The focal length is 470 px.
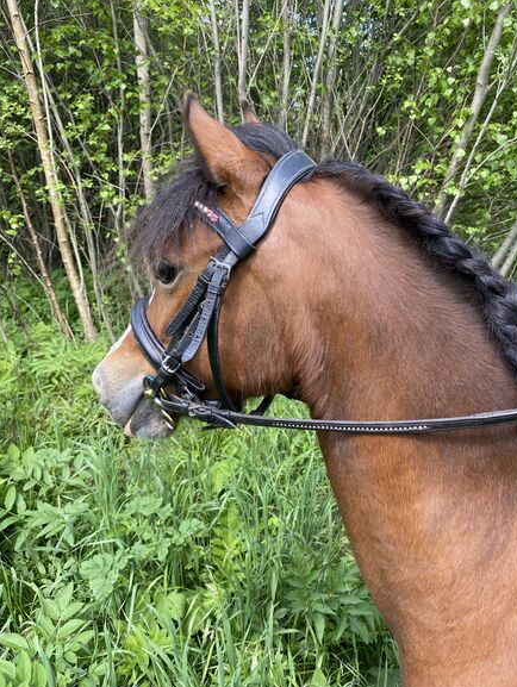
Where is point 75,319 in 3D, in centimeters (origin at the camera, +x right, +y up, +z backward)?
(-200, 27, -521)

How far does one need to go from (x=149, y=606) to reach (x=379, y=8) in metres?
4.46

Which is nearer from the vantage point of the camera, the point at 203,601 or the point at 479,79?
the point at 203,601

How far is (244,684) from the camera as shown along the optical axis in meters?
1.87

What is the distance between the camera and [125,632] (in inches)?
83.6

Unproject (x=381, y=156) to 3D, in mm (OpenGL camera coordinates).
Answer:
(1354, 2052, -5067)

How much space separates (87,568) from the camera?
2167 millimetres

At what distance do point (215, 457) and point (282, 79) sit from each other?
3.39m

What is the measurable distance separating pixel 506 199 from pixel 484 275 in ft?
14.9

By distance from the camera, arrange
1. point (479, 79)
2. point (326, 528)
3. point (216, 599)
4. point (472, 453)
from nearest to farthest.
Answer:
1. point (472, 453)
2. point (216, 599)
3. point (326, 528)
4. point (479, 79)

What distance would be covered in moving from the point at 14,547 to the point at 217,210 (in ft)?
7.10

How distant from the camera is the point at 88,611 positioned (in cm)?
222

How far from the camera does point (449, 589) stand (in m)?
1.12

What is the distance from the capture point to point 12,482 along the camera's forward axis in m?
2.70

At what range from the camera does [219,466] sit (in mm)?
2897

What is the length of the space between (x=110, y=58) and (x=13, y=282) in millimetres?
2472

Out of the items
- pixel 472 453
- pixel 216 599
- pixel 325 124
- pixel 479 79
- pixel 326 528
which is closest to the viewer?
pixel 472 453

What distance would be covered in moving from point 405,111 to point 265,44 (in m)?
1.51

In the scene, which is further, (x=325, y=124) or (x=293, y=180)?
(x=325, y=124)

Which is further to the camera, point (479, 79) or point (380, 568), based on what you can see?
point (479, 79)

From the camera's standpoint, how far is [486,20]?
391 cm

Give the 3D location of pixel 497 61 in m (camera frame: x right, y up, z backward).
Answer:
(2.00, 2.36, -3.82)

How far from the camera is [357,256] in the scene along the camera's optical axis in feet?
3.65
